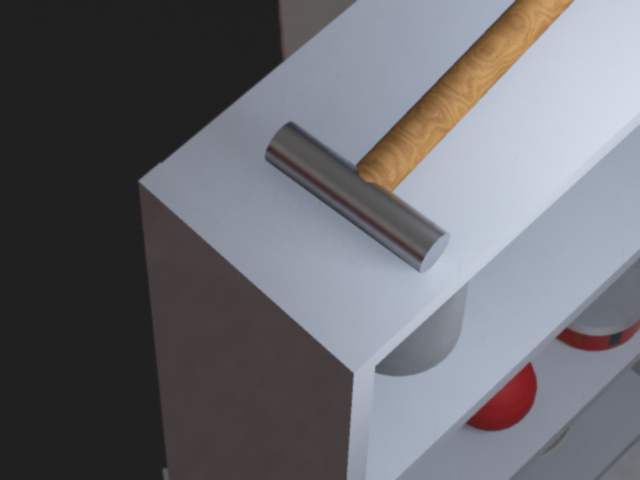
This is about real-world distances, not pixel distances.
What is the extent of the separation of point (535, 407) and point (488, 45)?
471mm

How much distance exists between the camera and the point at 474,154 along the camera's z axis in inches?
51.10

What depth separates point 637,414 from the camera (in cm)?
194.9

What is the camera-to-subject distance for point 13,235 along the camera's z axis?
2856mm

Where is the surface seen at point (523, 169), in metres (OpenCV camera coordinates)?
(0.114, -0.039, 1.294)

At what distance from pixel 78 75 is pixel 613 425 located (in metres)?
1.227

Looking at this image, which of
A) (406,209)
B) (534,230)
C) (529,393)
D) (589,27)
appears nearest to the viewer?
(406,209)

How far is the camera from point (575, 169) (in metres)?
1.294

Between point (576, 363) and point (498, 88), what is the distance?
0.453 meters

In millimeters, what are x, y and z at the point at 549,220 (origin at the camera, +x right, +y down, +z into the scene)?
(152, -13, 1532)

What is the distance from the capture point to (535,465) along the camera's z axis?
6.313 ft

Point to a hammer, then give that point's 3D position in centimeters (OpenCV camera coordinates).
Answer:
[410, 141], at (5.0, -5.4, 127.2)

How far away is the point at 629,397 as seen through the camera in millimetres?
1956

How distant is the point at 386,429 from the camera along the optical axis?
4.776 ft

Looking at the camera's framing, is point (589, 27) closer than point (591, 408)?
Yes

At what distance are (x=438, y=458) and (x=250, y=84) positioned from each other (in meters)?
1.345

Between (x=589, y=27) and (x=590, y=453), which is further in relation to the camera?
(x=590, y=453)

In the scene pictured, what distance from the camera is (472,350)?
1484mm
